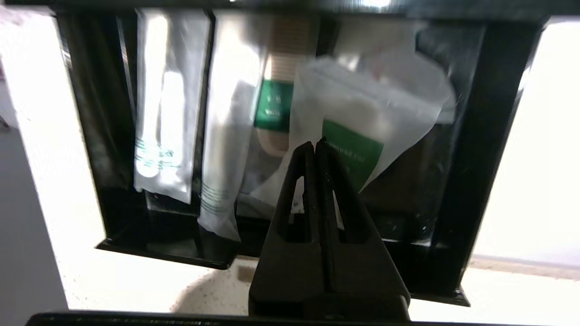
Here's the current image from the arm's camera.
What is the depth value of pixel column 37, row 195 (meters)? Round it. 0.24 m.
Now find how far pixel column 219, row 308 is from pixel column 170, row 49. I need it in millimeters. 200 mm.
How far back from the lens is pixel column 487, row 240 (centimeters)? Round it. 19 cm.
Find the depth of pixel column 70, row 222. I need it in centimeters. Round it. 24 cm.
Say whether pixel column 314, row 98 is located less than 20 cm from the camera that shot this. Yes.
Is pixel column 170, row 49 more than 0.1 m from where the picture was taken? Yes.
